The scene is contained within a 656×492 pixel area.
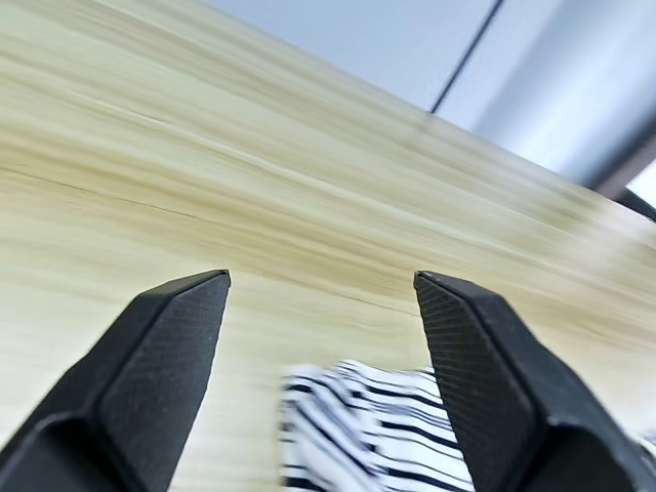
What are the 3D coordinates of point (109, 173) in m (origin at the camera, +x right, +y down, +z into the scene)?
(-0.152, -0.062, 0.213)

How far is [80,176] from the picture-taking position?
20.2 centimetres

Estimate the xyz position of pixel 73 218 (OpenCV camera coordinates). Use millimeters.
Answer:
(-148, -26, 179)

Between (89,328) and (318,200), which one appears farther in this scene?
(318,200)

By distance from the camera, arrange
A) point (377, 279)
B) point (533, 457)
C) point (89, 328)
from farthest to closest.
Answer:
point (377, 279)
point (89, 328)
point (533, 457)

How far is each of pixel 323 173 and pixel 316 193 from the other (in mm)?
42

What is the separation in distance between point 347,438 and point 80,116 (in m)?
0.298

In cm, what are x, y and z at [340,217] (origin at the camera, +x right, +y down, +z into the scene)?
(0.9, -4.3, 28.6)

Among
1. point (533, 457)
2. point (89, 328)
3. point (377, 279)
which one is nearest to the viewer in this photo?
point (533, 457)

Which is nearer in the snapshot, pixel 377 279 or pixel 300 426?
pixel 300 426

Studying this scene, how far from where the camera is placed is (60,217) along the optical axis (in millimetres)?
176

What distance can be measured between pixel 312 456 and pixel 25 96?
12.70 inches

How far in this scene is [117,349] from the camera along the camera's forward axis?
0.183 ft

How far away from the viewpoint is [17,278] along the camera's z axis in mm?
145

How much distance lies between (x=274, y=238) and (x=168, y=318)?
170 millimetres

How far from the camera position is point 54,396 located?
1.87 inches

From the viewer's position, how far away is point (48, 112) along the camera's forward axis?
23.0cm

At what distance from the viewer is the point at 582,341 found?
0.298m

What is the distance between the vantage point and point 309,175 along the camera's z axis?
0.315 metres

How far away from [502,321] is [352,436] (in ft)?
0.388

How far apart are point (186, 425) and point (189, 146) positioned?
25.6cm

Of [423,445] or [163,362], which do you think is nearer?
[163,362]

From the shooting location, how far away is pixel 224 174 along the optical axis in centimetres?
26.2
